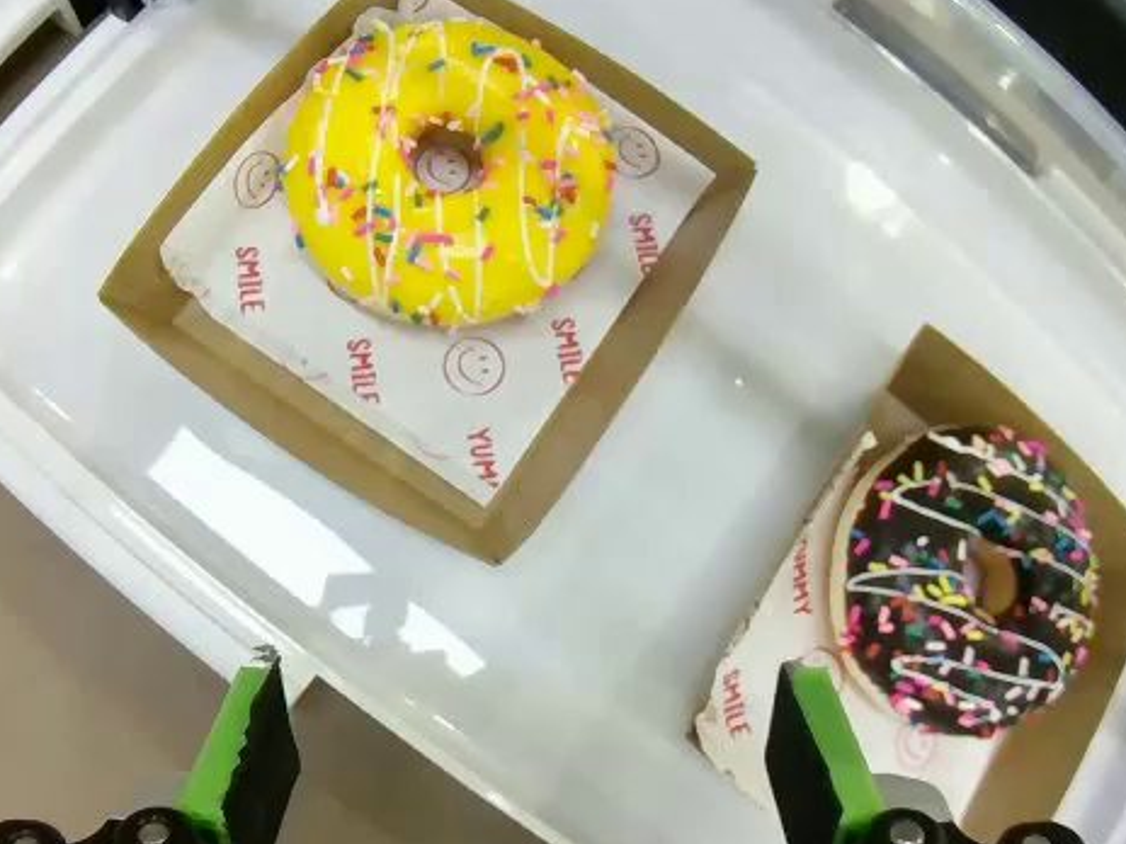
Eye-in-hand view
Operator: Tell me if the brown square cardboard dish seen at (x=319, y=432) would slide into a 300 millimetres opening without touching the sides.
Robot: Yes
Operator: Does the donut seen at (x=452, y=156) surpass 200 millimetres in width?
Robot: No
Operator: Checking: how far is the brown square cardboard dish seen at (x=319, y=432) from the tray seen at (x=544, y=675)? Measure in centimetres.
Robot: 9.1 centimetres
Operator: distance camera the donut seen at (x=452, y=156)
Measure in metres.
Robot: 0.244 metres
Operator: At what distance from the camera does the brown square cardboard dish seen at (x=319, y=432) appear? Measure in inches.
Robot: 9.3 inches
